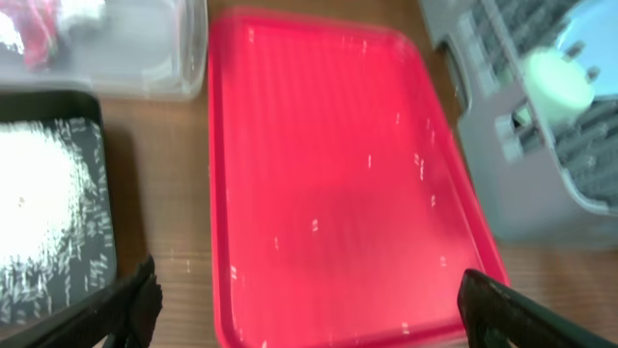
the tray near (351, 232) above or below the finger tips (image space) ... above
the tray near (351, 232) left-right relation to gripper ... right
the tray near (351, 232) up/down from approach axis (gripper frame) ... 12.0 cm down
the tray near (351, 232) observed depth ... 31.9 cm
